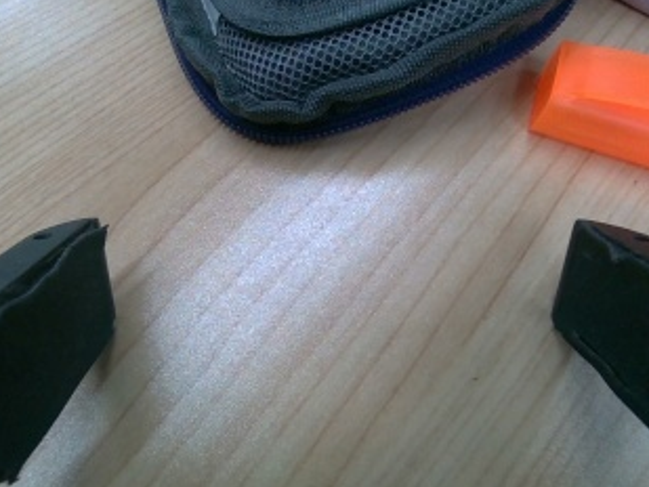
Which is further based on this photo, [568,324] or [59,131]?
[59,131]

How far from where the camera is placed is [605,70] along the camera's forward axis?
109 mm

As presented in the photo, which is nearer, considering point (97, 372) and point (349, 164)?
point (97, 372)

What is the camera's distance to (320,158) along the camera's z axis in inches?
4.41

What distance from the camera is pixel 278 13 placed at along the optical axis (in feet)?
0.35

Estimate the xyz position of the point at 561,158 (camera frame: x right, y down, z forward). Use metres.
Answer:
(0.059, -0.021, 0.115)

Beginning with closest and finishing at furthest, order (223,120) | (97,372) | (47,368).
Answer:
(47,368) → (97,372) → (223,120)

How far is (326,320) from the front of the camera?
0.10 m

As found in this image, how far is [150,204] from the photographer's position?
10.5 cm

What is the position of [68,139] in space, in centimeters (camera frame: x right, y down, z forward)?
(-6.4, -2.6, 11.1)

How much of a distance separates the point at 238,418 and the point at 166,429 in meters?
0.01

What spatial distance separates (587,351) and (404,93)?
6.4 centimetres

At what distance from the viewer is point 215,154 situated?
0.365 ft

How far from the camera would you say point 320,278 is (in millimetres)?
100

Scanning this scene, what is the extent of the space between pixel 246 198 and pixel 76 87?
0.06 metres

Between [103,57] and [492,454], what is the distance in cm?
13.4

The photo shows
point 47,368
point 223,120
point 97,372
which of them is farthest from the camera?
point 223,120

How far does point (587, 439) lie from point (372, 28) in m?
0.10

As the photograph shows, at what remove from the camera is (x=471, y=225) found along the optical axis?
0.351 ft

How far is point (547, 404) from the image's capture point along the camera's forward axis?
0.09 metres

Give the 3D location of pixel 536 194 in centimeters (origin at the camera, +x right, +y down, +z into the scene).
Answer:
(5.0, -1.2, 11.1)

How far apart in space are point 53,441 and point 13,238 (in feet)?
0.15
